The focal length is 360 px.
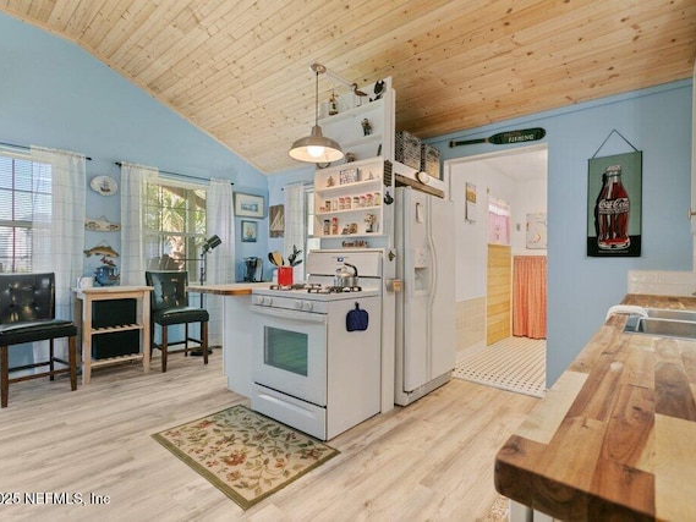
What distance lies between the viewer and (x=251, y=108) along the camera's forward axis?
13.5 feet

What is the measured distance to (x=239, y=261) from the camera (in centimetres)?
518

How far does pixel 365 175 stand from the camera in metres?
2.97

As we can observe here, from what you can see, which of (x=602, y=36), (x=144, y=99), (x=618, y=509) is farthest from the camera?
(x=144, y=99)

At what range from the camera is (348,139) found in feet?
10.3

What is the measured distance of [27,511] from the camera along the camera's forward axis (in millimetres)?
1736

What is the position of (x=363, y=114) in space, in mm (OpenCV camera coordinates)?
(136, -1223, 3026)

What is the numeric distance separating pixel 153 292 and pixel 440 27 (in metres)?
3.72

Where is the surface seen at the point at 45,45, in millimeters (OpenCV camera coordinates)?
(-2935, -2098, 3683)

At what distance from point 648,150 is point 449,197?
1.67 metres

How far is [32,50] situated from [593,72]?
4947 millimetres

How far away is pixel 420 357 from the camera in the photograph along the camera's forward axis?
2.96 m

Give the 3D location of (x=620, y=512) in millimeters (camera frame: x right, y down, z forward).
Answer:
(293, 271, 378)

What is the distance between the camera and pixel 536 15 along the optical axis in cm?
228

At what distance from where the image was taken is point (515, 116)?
318 centimetres

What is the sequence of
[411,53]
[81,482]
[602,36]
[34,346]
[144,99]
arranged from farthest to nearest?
[144,99] > [34,346] > [411,53] > [602,36] > [81,482]

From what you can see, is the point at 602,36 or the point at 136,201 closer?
the point at 602,36

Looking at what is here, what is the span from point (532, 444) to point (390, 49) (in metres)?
2.99

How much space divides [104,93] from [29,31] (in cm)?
71

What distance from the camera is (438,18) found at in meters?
2.47

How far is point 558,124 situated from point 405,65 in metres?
1.38

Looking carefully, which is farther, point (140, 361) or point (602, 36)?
point (140, 361)

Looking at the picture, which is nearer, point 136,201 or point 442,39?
point 442,39
